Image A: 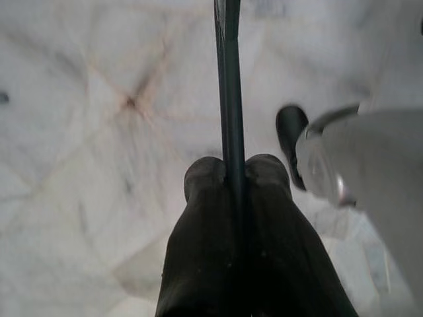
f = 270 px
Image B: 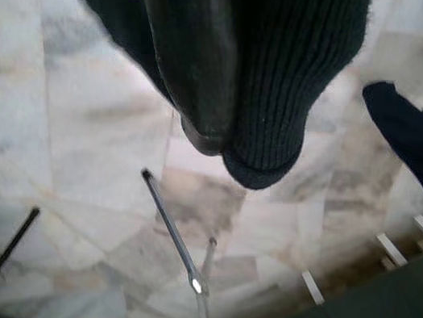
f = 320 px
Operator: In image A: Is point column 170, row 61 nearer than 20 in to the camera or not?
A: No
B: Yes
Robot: A
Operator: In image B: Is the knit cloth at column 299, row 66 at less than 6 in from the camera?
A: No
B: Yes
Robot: B
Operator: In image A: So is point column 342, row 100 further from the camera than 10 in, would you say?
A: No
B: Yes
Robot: B
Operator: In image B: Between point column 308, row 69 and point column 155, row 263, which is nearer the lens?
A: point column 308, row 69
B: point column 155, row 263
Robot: A
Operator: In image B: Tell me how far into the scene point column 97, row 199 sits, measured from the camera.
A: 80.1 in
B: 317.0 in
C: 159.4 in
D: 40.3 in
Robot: D
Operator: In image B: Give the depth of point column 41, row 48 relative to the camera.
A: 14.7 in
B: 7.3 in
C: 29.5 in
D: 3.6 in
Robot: C
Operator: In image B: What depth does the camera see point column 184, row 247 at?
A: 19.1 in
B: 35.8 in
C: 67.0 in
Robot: B
